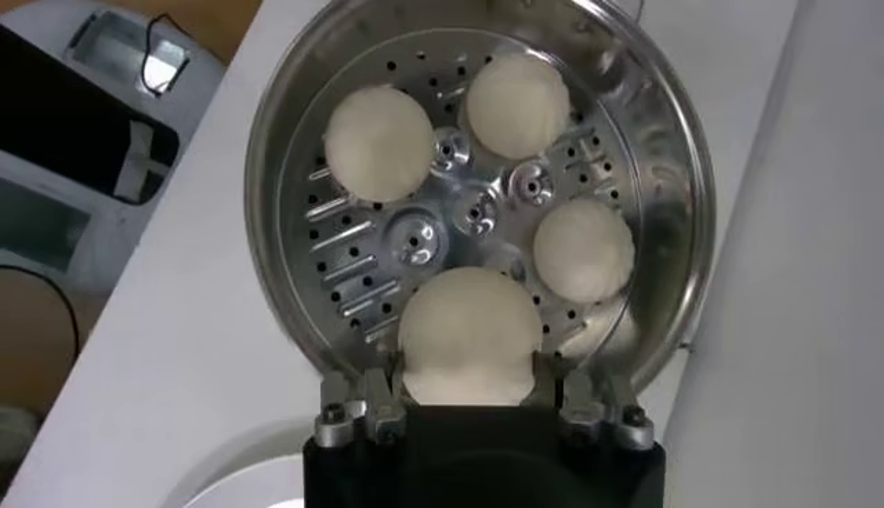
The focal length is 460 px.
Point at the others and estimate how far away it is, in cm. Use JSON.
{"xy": [379, 134], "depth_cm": 28.9}
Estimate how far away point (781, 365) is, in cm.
43.8
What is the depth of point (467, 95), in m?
0.338
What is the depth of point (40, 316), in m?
1.023
